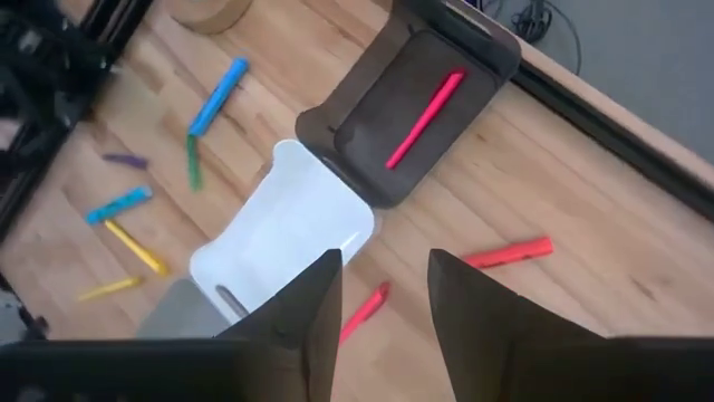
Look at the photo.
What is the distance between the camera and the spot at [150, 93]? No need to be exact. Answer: Approx. 0.53 m
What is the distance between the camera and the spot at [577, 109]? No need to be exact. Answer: Approx. 0.36 m
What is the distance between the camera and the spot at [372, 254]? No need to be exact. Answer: Approx. 0.43 m
